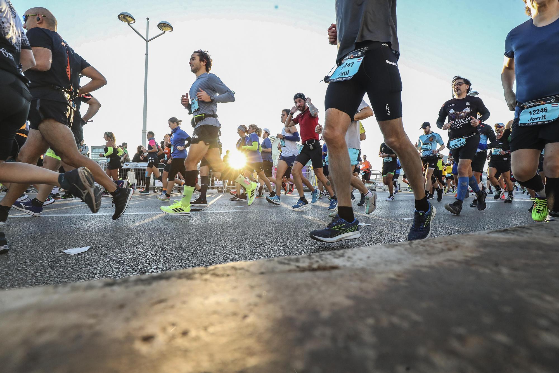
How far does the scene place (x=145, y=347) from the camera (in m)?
0.31

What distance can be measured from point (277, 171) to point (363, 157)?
14.3m

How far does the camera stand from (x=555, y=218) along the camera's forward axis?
2.51 meters

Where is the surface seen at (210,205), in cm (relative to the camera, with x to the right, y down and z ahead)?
(-130, 36, 570)

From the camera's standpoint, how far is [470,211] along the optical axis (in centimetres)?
492

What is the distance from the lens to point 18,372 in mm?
265

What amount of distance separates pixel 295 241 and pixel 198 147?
8.94 feet

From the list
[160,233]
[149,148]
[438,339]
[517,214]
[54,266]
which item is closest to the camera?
[438,339]

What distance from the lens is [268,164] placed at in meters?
8.54

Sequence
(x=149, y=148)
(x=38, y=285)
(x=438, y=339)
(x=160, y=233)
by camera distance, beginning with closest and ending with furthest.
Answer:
(x=438, y=339), (x=38, y=285), (x=160, y=233), (x=149, y=148)

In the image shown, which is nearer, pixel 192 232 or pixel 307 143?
pixel 192 232

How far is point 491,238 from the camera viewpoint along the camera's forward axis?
2.47 feet

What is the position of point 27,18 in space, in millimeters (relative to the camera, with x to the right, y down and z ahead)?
(-2369, -1575, 2828)

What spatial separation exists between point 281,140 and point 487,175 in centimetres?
583

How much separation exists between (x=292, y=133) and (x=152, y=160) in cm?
639

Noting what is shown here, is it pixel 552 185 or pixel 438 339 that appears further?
pixel 552 185

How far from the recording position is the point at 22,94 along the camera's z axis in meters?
1.88

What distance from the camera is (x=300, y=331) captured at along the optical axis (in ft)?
1.11

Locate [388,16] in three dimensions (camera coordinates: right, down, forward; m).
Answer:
(0.78, -1.22, 2.16)

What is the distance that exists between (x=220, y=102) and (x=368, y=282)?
421 cm

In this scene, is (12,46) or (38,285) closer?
(38,285)

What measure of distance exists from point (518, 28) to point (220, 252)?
3.19 meters

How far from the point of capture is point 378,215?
3.95m
